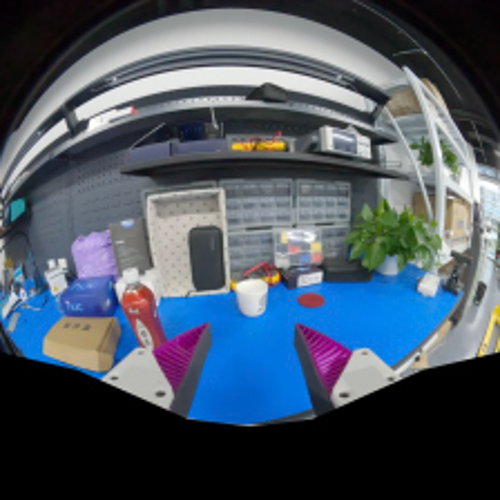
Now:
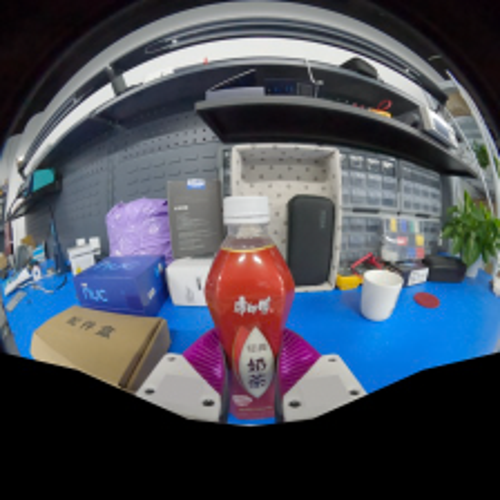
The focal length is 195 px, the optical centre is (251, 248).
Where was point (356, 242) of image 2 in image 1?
[252, 253]
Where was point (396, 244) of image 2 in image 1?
[286, 253]
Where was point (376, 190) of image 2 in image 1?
[269, 210]
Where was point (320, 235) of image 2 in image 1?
[212, 255]
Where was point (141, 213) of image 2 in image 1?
[95, 246]
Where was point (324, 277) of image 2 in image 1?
[222, 283]
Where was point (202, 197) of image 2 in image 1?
[132, 233]
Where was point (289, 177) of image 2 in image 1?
[191, 211]
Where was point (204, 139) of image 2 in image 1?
hidden
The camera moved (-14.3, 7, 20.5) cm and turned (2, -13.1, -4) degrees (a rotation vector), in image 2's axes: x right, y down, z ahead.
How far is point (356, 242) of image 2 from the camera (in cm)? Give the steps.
Same point in image 1: (252, 253)
Lens distortion: too large to triangulate
Depth ≈ 52.7 cm
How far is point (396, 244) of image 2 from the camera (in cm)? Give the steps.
Same point in image 1: (286, 253)
Lens distortion: too large to triangulate
Depth ≈ 46.1 cm
